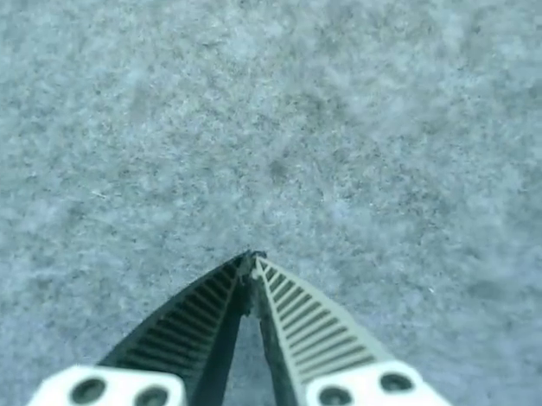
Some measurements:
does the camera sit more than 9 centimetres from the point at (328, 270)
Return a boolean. True
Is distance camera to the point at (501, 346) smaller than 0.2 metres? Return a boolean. True
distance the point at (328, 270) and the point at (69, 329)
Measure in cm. 9.6 centimetres
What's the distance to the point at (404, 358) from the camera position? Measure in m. 0.128 metres
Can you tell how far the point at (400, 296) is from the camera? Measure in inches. 5.1 inches
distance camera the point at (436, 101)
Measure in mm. 135 millimetres
